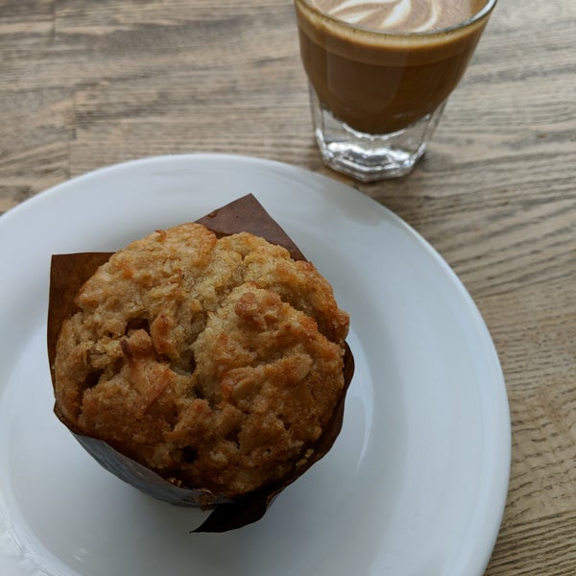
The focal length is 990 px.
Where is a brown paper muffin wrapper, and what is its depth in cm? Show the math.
Pixel: (139, 473)
Edges: (110, 254), (226, 528)
Size in the image = √((226 − 110)² + (528 − 254)²) = 298 px
Real size ≈ 8.8 cm
Depth = focal length × real size ÷ size in the image = 990 × 8.8 ÷ 298 = 29.2 cm
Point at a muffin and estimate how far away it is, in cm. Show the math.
Pixel: (205, 361)
Edges: (61, 332), (344, 387)
Size in the image = √((344 − 61)² + (387 − 332)²) = 288 px
Real size ≈ 8.3 cm
Depth = focal length × real size ÷ size in the image = 990 × 8.3 ÷ 288 = 28.5 cm
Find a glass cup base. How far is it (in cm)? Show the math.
Pixel: (371, 146)
Edges: (316, 140), (425, 150)
Size in the image = √((425 − 316)² + (150 − 140)²) = 109 px
Real size ≈ 4.5 cm
Depth = focal length × real size ÷ size in the image = 990 × 4.5 ÷ 109 = 40.9 cm
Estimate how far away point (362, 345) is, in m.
0.344
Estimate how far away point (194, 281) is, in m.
0.298
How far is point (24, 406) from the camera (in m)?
0.323
